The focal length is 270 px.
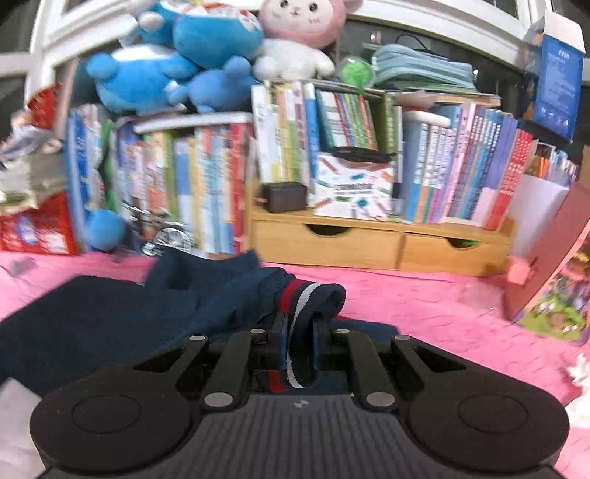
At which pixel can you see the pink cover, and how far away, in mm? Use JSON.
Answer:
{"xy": [423, 301], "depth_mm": 379}

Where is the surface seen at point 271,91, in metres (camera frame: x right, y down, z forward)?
(-0.047, -0.268, 0.392)

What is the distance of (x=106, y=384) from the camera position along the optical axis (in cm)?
5.2

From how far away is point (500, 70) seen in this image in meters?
0.418

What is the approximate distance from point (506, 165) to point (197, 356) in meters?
0.556

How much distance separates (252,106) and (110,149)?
26.2 cm

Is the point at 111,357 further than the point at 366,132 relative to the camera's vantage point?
No

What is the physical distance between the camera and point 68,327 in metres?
0.237

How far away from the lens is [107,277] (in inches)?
14.75

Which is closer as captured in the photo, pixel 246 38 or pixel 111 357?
pixel 111 357

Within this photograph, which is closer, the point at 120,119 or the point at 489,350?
the point at 489,350

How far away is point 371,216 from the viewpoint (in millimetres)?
415

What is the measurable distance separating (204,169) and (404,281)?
0.375 meters

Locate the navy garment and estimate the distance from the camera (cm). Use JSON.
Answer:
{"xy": [110, 316], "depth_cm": 27.1}

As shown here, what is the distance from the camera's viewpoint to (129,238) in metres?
0.427

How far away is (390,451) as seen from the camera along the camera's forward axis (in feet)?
0.130

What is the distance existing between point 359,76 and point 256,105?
7.54 inches

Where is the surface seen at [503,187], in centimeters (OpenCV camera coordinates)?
(38.3, -12.9, 40.7)

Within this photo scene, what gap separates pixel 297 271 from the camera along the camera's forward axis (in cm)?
42.6
